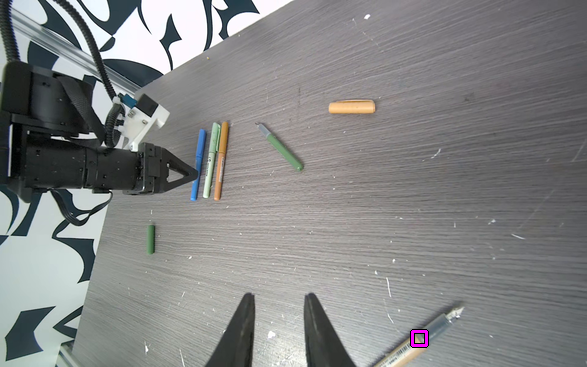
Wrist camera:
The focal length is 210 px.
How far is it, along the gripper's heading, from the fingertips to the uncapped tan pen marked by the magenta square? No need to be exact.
Approximately 4 cm
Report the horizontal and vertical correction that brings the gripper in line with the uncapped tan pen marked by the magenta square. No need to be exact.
Right: 13 cm, down: 11 cm
